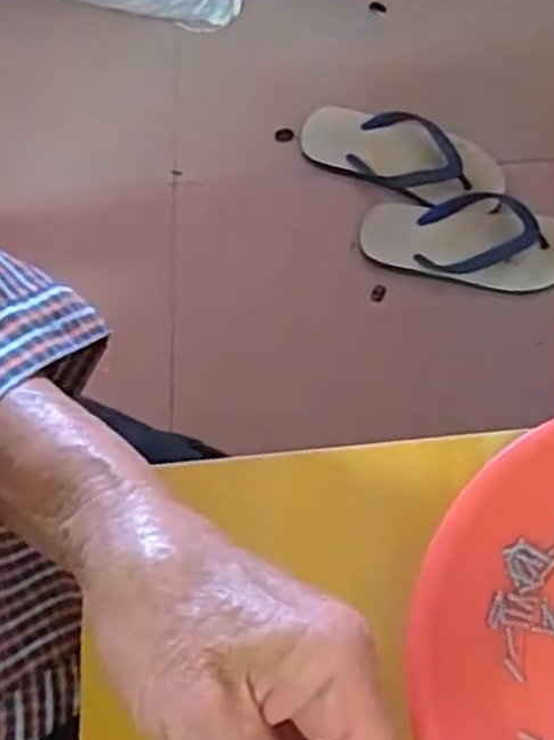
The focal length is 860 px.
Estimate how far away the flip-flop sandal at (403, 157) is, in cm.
98.7
